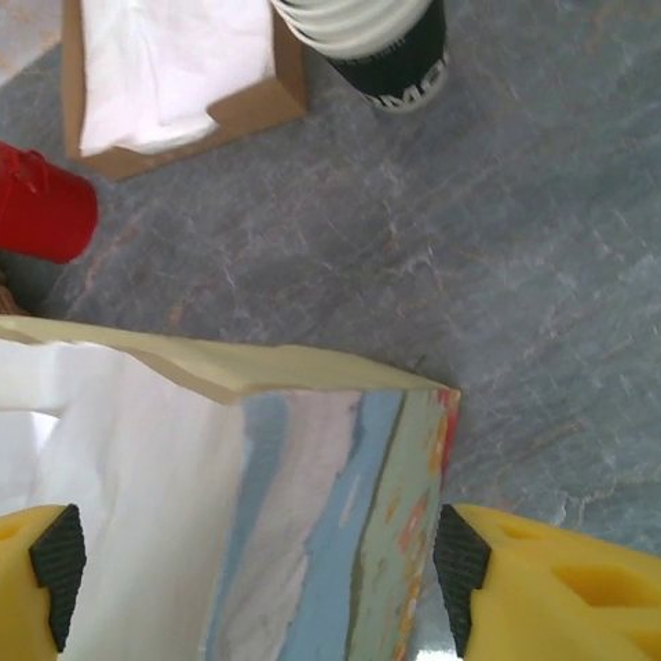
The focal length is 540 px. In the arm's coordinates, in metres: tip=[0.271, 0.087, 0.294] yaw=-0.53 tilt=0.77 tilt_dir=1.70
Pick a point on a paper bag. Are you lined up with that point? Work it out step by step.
Paper bag: pixel (300, 485)
Going straight down, the gripper lands at: (490, 433)
Offset right in the picture ≈ -0.020 m
Offset up in the picture ≈ -0.003 m
Picture right, in the arm's axes = (cos(yaw), sin(yaw)) = (cos(-0.53), sin(-0.53)) = (0.863, -0.506)
Picture up, in the arm's axes = (-sin(yaw), cos(yaw)) = (0.506, 0.863)
Move = offset right × picture right + offset up × picture up = -0.020 × (0.863, -0.506) + (-0.003) × (0.506, 0.863) = (-0.019, 0.008) m
New position = tip + move = (0.271, 0.087) + (-0.019, 0.008) = (0.252, 0.095) m
Distance to move = √((-0.019)² + 0.008²) = 0.021 m
Lined up (within 0.02 m)? 0.021 ≥ 0.02, so no
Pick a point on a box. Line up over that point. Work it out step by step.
Box: pixel (273, 102)
Going straight down, the gripper lands at: (490, 433)
Offset right in the picture ≈ -0.131 m
Offset up in the picture ≈ 0.240 m
Picture right, in the arm's axes = (cos(yaw), sin(yaw)) = (cos(-0.53), sin(-0.53)) = (0.863, -0.506)
Picture up, in the arm's axes = (-sin(yaw), cos(yaw)) = (0.506, 0.863)
Move = offset right × picture right + offset up × picture up = -0.131 × (0.863, -0.506) + 0.240 × (0.506, 0.863) = (0.008, 0.273) m
New position = tip + move = (0.271, 0.087) + (0.008, 0.273) = (0.279, 0.360) m
Distance to move = √(0.008² + 0.273²) = 0.273 m
Lined up before the move (within 0.02 m)? 0.273 ≥ 0.02, so no
